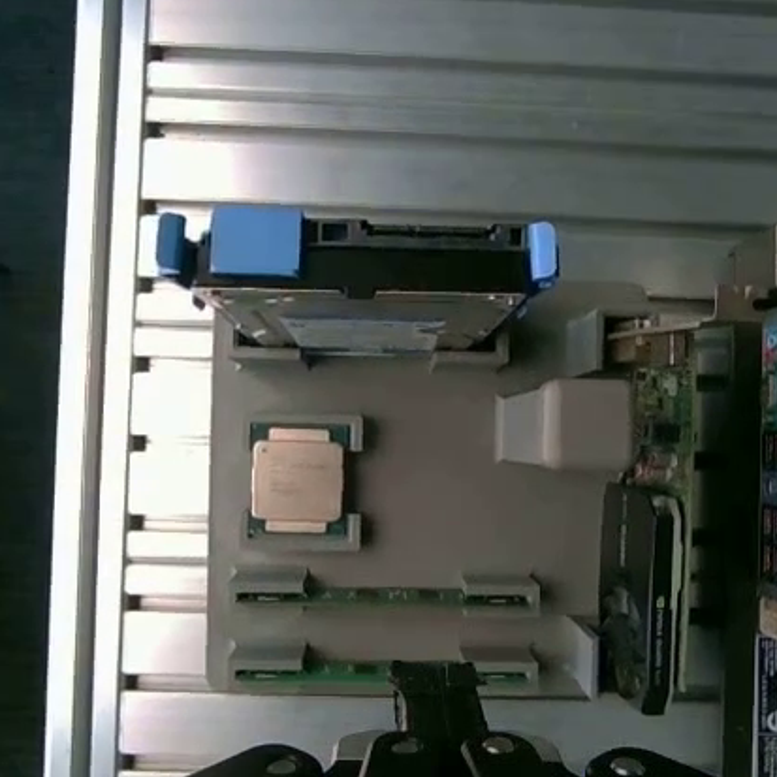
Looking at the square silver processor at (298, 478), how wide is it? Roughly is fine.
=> 43 mm
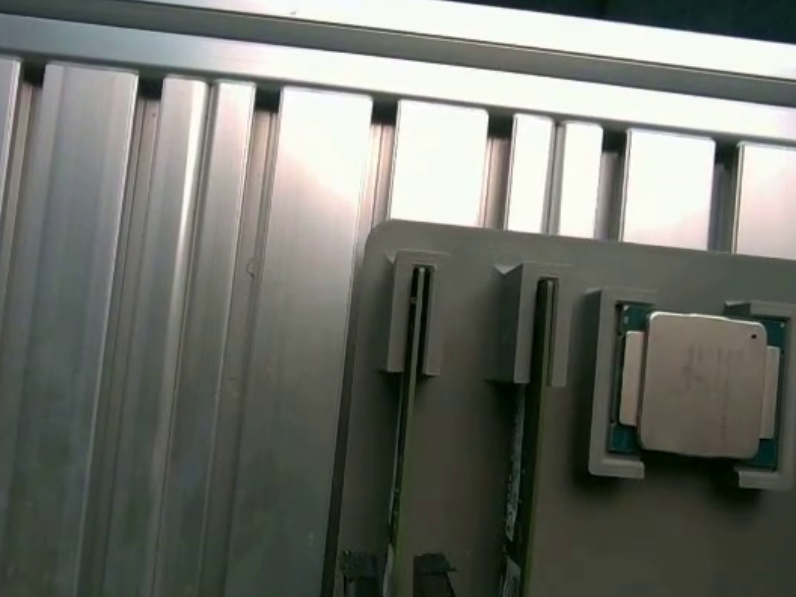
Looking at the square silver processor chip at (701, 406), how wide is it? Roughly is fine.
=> 38 mm
